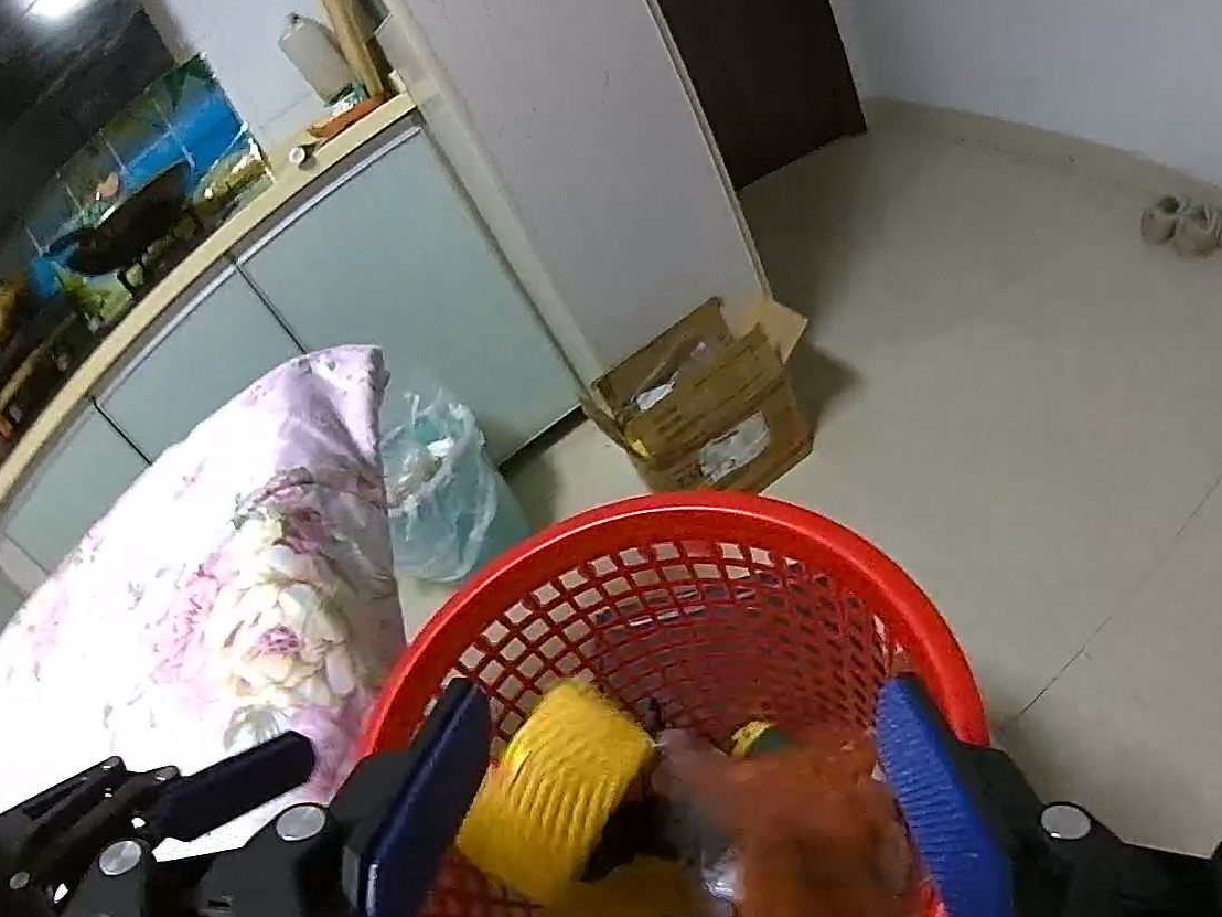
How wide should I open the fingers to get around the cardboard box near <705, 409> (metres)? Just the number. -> 0.278
